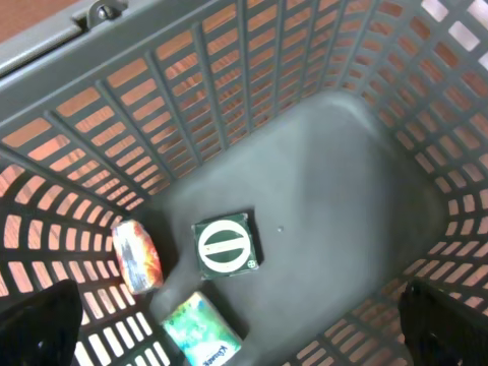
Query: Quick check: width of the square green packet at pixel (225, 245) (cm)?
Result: 6.2 cm.
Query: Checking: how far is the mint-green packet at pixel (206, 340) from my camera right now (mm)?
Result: 333 mm.
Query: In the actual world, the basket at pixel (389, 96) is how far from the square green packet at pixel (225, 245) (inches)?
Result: 10.1 in.
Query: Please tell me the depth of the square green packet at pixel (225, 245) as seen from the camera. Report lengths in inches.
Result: 14.2 in.
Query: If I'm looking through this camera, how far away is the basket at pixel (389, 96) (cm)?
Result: 38.2 cm.
